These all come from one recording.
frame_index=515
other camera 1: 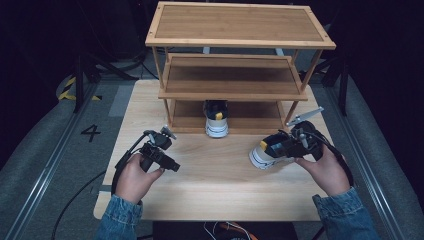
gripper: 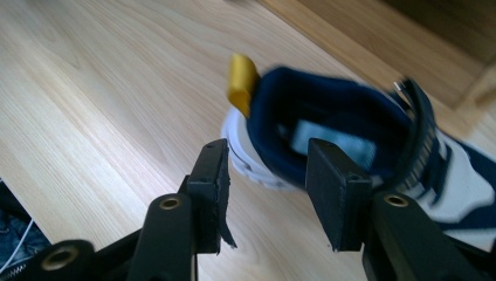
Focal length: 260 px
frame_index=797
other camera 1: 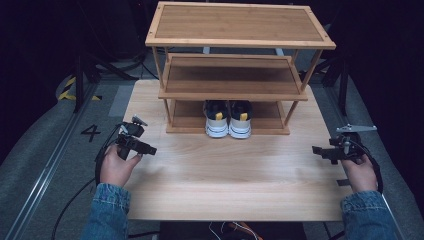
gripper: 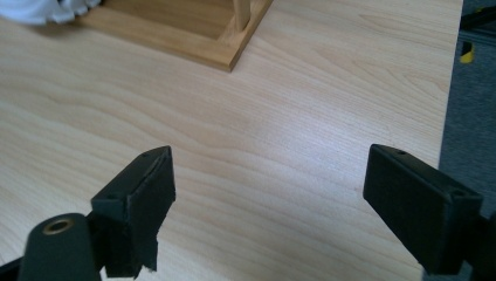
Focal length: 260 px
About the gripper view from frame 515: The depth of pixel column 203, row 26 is 268 mm.
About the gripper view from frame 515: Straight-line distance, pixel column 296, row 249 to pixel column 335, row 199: 152 mm.
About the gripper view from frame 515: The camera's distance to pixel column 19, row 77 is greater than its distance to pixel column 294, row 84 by 104 mm.
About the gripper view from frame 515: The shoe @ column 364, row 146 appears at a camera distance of 166 mm.
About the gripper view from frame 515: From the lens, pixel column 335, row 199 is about 78 mm away.
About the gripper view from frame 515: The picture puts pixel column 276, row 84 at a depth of 154 mm.
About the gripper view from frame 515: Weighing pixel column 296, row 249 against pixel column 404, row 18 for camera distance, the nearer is pixel column 296, row 249.
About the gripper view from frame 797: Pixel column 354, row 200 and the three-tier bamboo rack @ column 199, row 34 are 182 mm apart.
